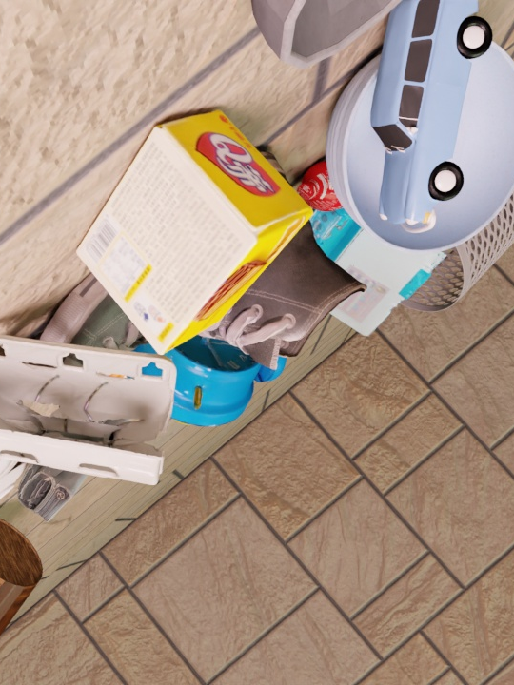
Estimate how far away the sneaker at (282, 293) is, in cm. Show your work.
Edges: (37, 338), (340, 268)
True size parallel to the image plane ~ 21.2 cm
Size in pixels = sqrt((340 - 37)**2 + (338 - 268)**2) = 311 px
Focal length ~ 870 px
Distance = focal length * true size / size in pixels = 870 * 21.2 / 311 = 59.3 cm
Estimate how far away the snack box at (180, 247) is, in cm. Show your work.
Edges: (112, 298), (263, 155)
True size parallel to the image plane ~ 11.6 cm
Size in pixels = sqrt((263 - 112)**2 + (298 - 155)**2) = 208 px
Distance = focal length * true size / size in pixels = 870 * 11.6 / 208 = 48.5 cm
